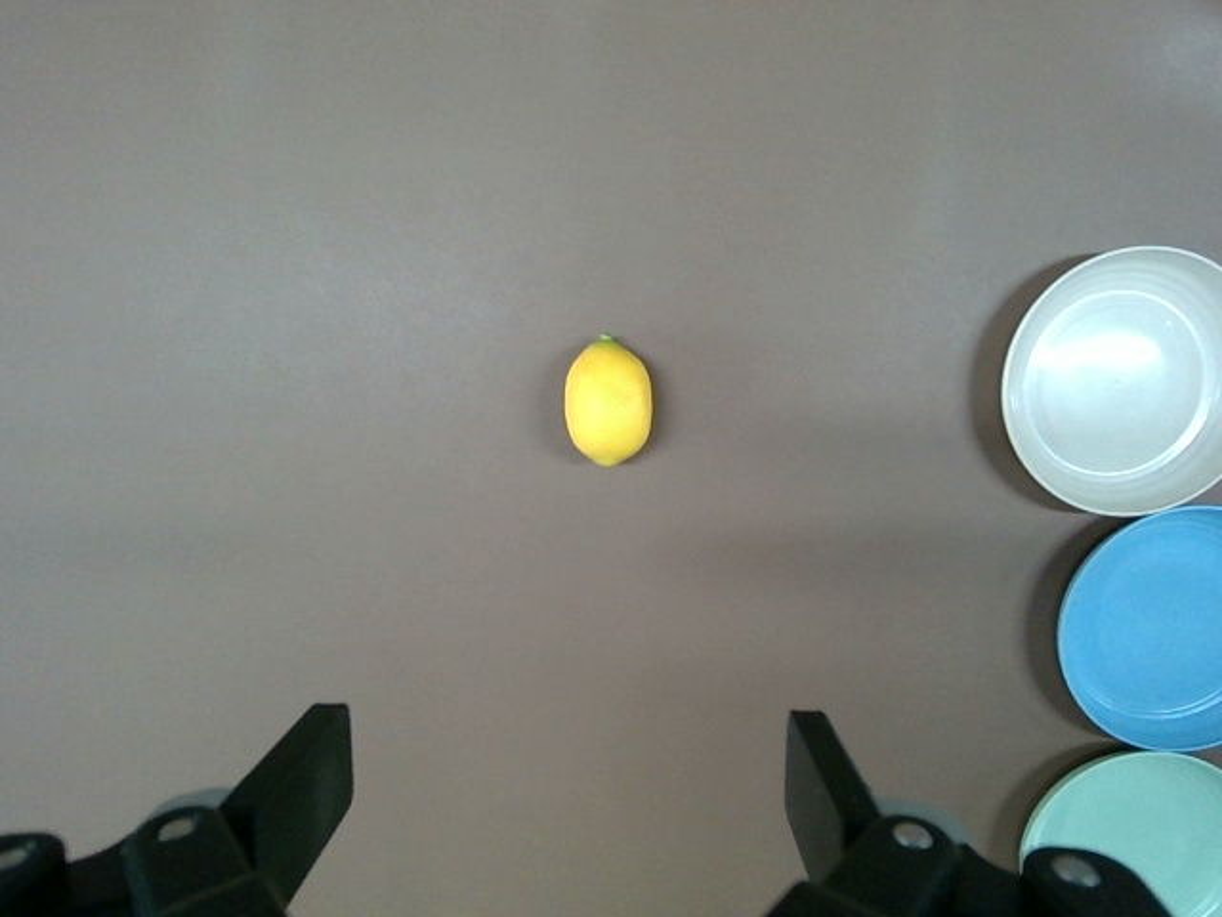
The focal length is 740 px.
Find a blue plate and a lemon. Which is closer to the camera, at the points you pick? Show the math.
Blue plate: at (1138, 639), depth ≈ 58.6 cm
Lemon: at (608, 392), depth ≈ 50.7 cm
Comparison: 50.7 < 58.6
Closer to the camera: lemon
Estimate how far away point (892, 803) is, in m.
0.61
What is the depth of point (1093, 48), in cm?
53.1
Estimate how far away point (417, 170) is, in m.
0.54
